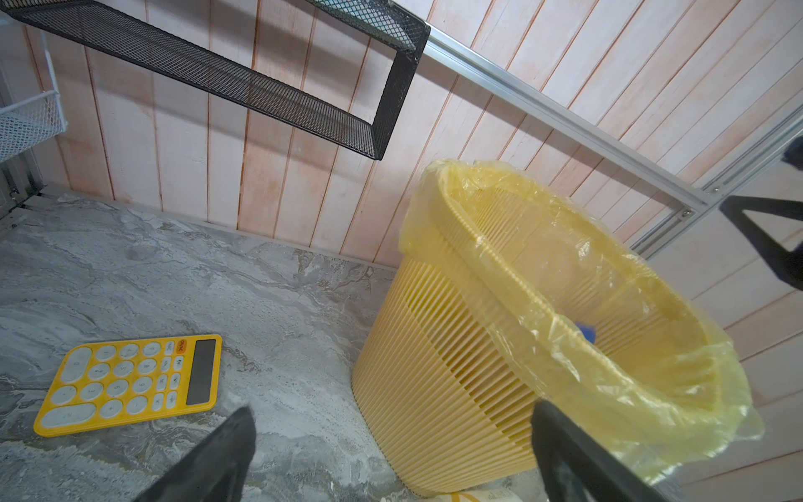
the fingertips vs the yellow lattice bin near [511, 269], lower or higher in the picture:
lower
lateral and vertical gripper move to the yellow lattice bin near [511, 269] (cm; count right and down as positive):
[7.2, -0.4]
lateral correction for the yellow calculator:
left
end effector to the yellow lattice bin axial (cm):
8.8
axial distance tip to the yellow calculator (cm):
14.1
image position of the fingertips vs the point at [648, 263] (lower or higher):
lower
